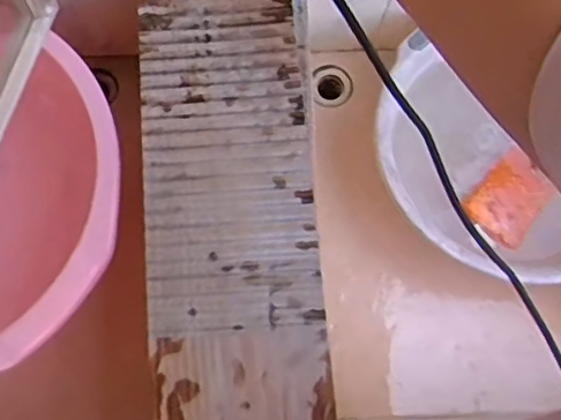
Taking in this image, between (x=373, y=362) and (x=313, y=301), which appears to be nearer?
(x=313, y=301)

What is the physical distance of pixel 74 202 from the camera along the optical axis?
826 millimetres

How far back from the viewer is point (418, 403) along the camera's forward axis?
0.800 metres

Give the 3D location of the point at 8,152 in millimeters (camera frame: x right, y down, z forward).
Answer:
(-340, -71, 776)

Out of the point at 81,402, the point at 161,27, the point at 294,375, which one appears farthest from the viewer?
the point at 81,402

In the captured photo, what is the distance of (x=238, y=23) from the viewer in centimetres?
66.0

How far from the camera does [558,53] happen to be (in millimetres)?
181

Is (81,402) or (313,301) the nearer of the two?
(313,301)

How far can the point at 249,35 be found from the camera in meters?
0.655

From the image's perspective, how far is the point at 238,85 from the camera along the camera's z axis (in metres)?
0.643

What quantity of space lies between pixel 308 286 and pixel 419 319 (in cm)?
26.6

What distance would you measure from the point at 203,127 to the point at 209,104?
0.081ft

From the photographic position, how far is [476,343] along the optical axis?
0.801 meters

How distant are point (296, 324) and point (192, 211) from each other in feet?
0.466

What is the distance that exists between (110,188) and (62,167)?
0.200m

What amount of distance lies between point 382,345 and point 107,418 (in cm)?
34.2

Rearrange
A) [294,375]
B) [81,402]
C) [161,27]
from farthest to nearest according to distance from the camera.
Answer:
[81,402]
[161,27]
[294,375]

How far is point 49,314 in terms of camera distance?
605mm

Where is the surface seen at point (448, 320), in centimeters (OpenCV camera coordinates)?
(20.2, 13.2, 80.7)

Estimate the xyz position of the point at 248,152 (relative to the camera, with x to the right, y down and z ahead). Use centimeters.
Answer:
(-3.2, -5.6, 62.7)

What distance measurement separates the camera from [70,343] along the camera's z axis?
2.453 ft

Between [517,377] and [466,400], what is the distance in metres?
0.064

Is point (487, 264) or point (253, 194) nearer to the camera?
point (253, 194)
